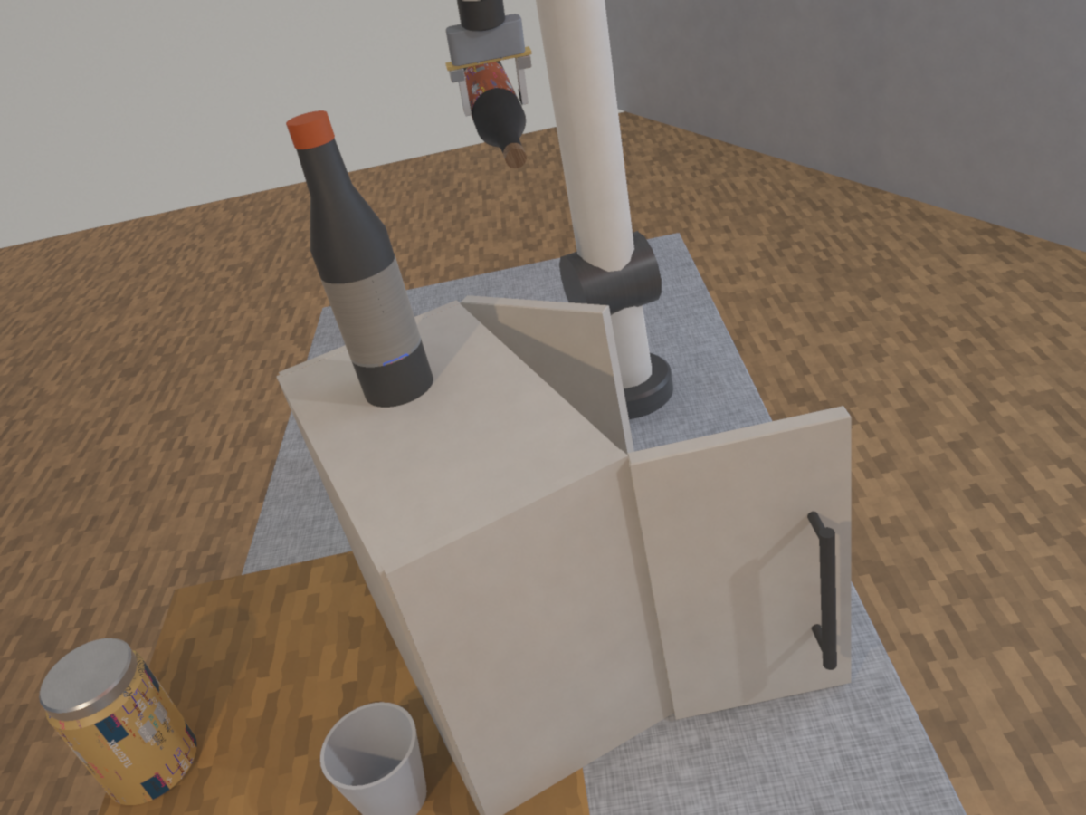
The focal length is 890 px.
* **the cup at (x=373, y=757) depth value:** 77 centimetres.
* **distant one of the jar at (x=119, y=721), pixel (x=415, y=190):** Pixel (x=415, y=190).
* **depth at pixel (x=773, y=638):** 72 centimetres.
